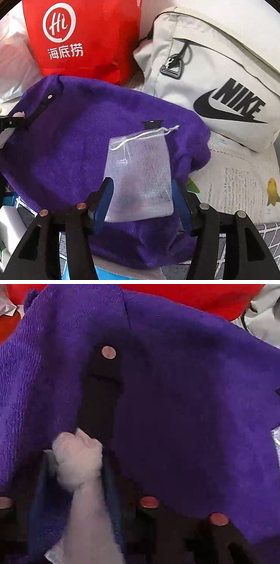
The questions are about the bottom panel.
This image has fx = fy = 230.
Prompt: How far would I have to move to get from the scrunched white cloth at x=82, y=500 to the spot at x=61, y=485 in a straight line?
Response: Close to 1.4 cm.

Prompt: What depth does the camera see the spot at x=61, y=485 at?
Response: Around 11.0 cm.

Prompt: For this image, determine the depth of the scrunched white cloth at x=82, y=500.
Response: 10.8 cm or so.

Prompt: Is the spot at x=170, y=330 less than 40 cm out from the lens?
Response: yes

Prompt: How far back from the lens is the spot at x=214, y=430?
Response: Close to 18.5 cm.

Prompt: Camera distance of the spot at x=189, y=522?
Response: Looks like 8.3 cm.

